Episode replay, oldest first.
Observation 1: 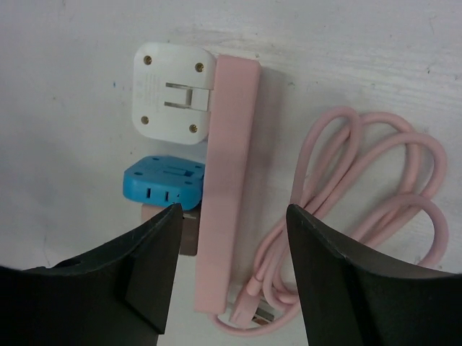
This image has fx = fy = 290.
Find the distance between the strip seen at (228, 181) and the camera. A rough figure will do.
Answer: Approximately 20 centimeters.
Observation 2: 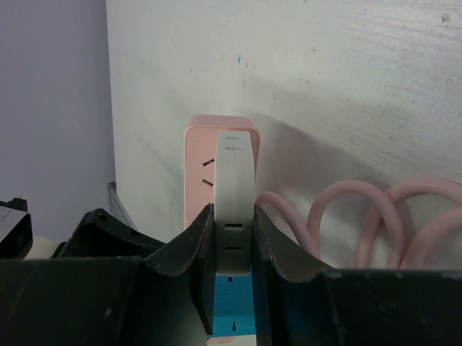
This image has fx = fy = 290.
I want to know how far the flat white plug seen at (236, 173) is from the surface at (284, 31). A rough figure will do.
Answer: About 11 centimeters, straight-line.
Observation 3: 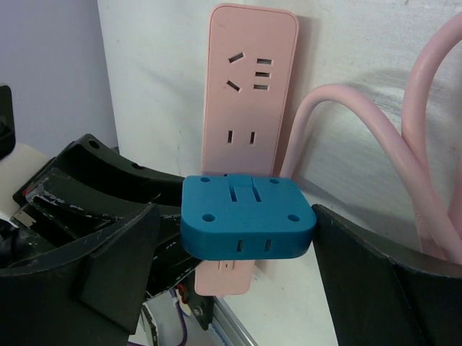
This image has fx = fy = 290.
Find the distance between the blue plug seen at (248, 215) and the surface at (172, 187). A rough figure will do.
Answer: It's about 9 centimeters.
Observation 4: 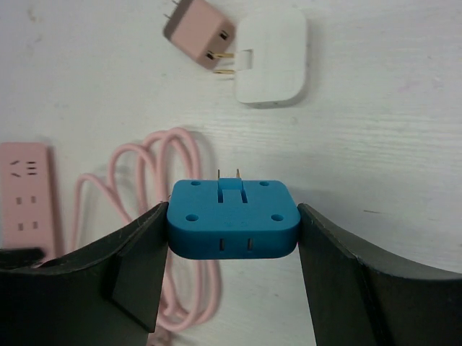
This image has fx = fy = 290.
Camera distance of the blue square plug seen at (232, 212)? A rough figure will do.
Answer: Looks like 14 centimeters.
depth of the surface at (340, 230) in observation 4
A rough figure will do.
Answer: The camera is 11 centimeters from the surface at (340, 230) in observation 4.
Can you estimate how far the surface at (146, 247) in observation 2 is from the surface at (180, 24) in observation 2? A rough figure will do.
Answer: I get 22 centimeters.
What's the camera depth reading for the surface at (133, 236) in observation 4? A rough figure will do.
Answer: The depth is 10 centimeters.
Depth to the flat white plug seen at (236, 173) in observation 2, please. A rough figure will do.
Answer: That's 12 centimeters.
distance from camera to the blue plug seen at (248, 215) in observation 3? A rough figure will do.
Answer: Around 13 centimeters.
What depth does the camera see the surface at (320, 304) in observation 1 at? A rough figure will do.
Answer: Roughly 9 centimeters.
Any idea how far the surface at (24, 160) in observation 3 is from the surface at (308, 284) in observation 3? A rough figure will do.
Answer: That's roughly 20 centimeters.
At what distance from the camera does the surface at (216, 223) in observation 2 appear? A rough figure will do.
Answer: That's 12 centimeters.
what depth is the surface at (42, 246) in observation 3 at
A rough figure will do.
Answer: It's roughly 15 centimeters from the lens.
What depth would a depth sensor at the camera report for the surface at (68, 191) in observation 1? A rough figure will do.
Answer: 31 centimeters, roughly.
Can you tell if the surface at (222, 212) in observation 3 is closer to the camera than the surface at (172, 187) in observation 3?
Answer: yes
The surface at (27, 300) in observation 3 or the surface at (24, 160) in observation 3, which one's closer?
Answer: The surface at (27, 300) in observation 3, by the look of it.
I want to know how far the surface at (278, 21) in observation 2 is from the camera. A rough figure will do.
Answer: Approximately 18 centimeters.
